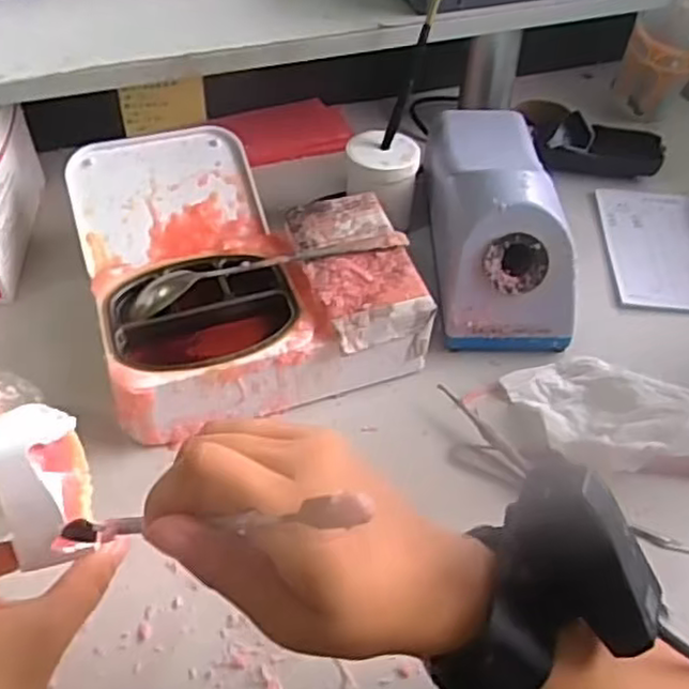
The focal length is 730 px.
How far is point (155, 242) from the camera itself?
506 mm

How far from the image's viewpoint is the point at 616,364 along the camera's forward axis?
1.601 feet

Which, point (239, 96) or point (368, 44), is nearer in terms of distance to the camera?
point (368, 44)

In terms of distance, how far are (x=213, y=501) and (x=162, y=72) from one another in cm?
35.1

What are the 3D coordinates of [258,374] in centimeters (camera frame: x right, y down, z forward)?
(-4.9, 1.7, 42.3)

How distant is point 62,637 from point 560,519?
20.1 cm

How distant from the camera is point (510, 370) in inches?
18.79

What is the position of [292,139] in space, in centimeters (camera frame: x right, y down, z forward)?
(-4.7, -18.6, 65.9)

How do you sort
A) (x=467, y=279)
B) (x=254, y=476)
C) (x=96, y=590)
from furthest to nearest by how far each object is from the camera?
(x=467, y=279) → (x=96, y=590) → (x=254, y=476)

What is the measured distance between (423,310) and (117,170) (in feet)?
0.788

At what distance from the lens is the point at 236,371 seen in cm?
41.4

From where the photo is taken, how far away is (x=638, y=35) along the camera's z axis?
628 mm

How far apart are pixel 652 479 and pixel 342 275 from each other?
0.212 meters

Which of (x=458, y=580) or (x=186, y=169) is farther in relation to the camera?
(x=186, y=169)

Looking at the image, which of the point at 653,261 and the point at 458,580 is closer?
the point at 458,580

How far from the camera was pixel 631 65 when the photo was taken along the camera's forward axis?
0.645 metres

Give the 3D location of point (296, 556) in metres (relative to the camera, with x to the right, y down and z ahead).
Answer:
(-0.015, 0.066, 0.233)

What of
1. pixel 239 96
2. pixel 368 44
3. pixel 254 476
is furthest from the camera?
pixel 239 96

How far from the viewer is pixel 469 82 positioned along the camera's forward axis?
639mm

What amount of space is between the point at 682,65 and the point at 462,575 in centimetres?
52.7

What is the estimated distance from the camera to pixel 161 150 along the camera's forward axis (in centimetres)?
51.9

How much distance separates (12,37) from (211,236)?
19.4cm

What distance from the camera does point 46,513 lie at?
31.9 cm
